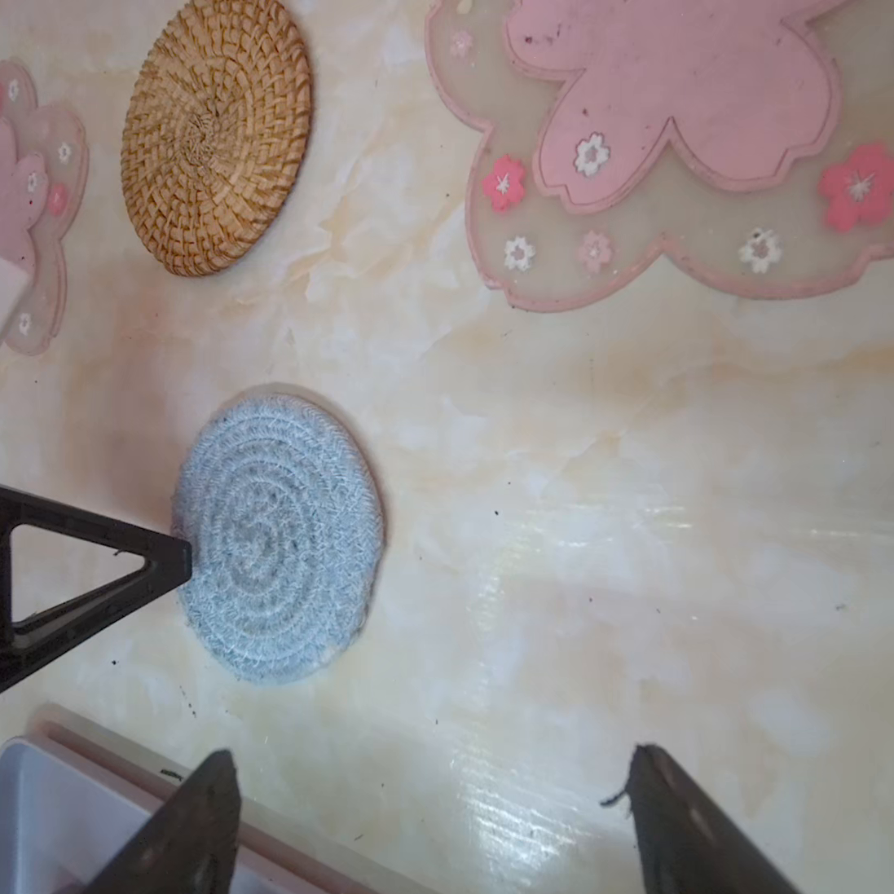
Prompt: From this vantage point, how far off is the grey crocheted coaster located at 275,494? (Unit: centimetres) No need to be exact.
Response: From the lens, the grey crocheted coaster located at 275,494 is about 21cm away.

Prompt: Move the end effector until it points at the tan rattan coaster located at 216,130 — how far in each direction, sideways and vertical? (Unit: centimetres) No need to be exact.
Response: Before approaching the tan rattan coaster located at 216,130, the arm must first move 9cm left and 10cm up.

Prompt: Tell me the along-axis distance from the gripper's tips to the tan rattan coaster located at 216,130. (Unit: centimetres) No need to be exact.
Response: The forward distance from the fingertips along the gripper's pointing direction to the tan rattan coaster located at 216,130 is 20cm.

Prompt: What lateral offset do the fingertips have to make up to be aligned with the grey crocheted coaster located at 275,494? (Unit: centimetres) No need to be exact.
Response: The side offset from the fingertips to the grey crocheted coaster located at 275,494 works out to 6cm left.

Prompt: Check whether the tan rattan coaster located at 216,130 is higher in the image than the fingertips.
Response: Yes.

